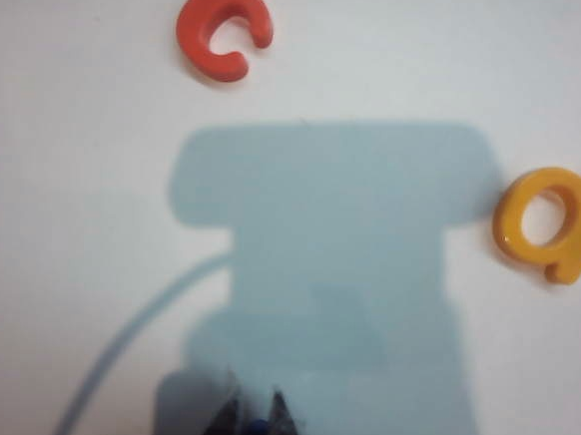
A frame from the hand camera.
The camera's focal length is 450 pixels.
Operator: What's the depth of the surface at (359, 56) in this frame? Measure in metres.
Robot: 0.114 m
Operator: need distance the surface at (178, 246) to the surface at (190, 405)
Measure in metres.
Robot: 0.039 m
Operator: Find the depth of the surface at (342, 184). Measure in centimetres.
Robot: 11.3 cm
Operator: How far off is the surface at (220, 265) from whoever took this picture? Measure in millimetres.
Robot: 114 mm
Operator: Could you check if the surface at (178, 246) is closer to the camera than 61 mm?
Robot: No
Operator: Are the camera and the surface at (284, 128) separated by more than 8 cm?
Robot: Yes
